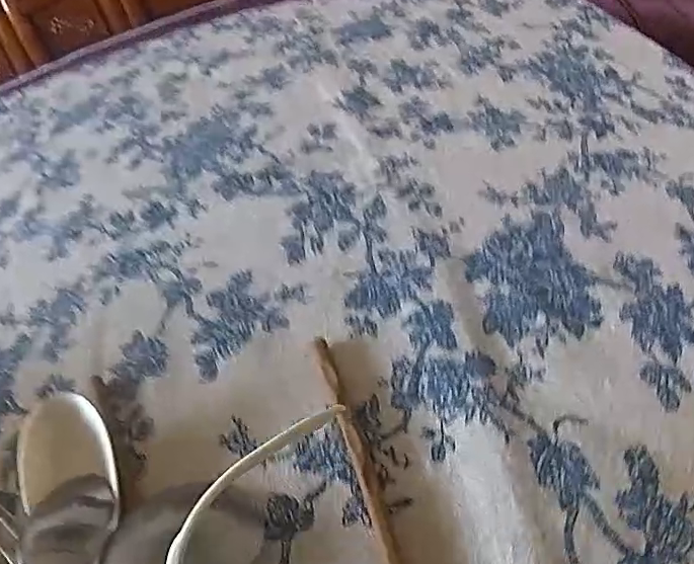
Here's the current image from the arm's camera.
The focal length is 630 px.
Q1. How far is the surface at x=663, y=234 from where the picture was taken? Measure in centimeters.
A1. 24 cm

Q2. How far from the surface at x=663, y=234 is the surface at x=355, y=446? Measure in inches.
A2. 6 in

